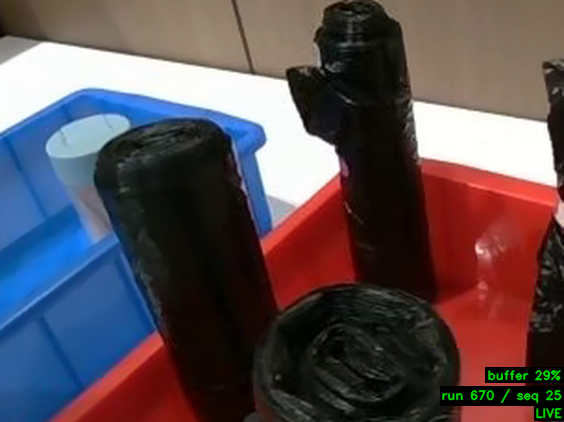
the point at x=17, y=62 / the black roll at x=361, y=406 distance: 0.76 m
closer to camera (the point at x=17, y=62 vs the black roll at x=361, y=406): the black roll at x=361, y=406
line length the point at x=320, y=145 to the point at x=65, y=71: 0.34 m
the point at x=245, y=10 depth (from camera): 0.64 m
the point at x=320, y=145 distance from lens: 0.56 m
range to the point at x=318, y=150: 0.55 m
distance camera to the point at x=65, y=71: 0.77 m
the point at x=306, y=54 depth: 0.62 m
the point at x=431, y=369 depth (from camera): 0.15 m
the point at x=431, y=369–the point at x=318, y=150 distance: 0.40 m
